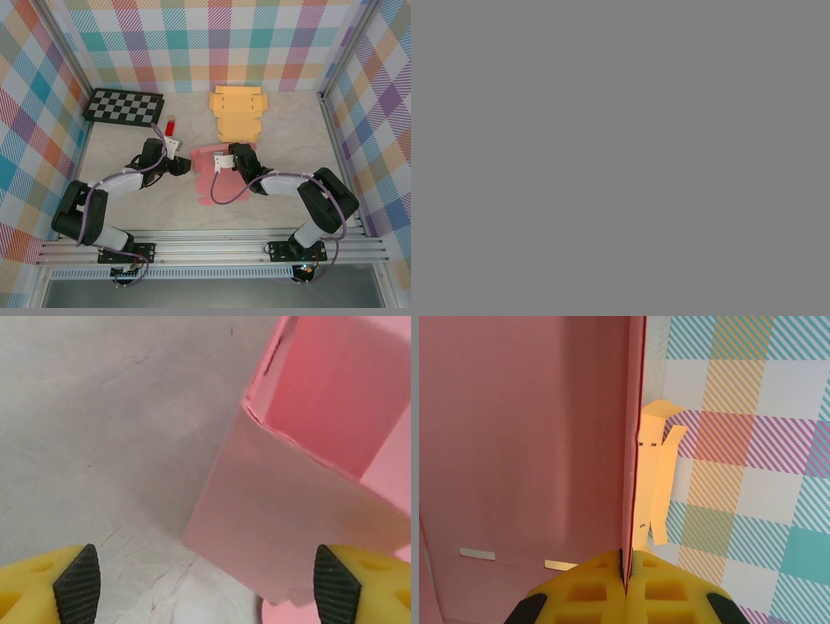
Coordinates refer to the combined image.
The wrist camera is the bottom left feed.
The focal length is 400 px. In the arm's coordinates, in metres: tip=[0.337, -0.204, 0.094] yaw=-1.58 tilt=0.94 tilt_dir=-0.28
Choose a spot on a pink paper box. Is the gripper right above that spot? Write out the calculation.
Pink paper box: pixel (342, 382)
Spot straight below the gripper: (136, 582)
Gap right in the picture ≈ 0.032 m
Gap up in the picture ≈ 0.045 m
Picture right, in the arm's axes = (cos(yaw), sin(yaw)) = (cos(-1.58), sin(-1.58)) = (-0.009, -1.000)
Picture up, in the arm's axes = (-sin(yaw), cos(yaw)) = (1.000, -0.009)
Move = gap right × picture right + gap up × picture up = 0.032 × (-0.009, -1.000) + 0.045 × (1.000, -0.009) = (0.045, -0.032) m
Goal = tip + move = (0.337, -0.204) + (0.045, -0.032) = (0.382, -0.236) m
Distance to move = √(0.045² + (-0.032)²) = 0.055 m
Lined up (within 0.02 m)? 0.055 ≥ 0.02, so no
